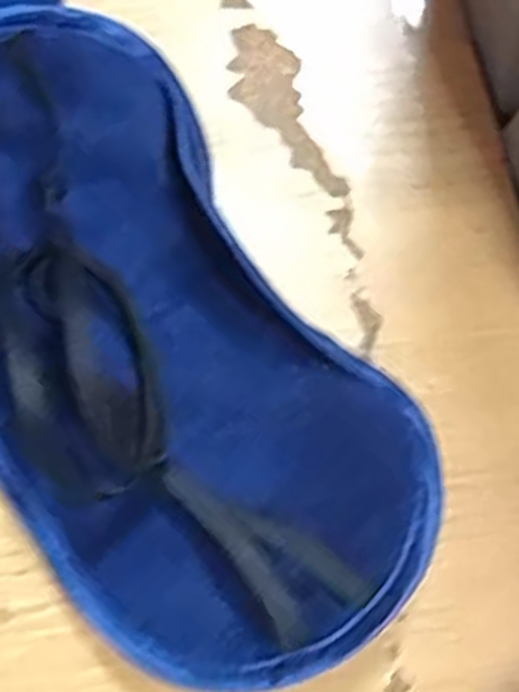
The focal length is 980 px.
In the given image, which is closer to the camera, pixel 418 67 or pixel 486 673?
pixel 486 673

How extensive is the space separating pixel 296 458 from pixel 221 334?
0.04m

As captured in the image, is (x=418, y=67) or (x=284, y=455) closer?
(x=284, y=455)

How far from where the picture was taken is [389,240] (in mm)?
271

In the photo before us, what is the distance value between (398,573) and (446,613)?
0.081ft

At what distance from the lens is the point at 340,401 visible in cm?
24.0

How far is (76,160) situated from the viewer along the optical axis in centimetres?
24.9

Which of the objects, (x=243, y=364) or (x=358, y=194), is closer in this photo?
(x=243, y=364)

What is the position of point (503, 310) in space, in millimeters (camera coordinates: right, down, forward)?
(66, -9, 267)

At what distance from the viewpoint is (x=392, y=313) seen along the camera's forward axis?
26.3cm

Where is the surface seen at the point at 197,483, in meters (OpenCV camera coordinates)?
(-0.015, 0.033, 0.235)

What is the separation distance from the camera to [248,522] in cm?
23.1

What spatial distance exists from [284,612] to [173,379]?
0.06 m

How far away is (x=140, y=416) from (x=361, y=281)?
0.233ft

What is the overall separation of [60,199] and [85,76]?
31 millimetres

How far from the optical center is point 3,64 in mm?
239

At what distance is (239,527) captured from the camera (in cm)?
23.1

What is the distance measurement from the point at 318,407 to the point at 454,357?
0.04 m

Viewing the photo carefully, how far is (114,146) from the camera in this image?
0.824ft

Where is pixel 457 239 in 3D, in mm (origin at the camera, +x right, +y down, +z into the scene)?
(55, -29, 272)

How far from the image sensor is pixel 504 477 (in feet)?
0.82
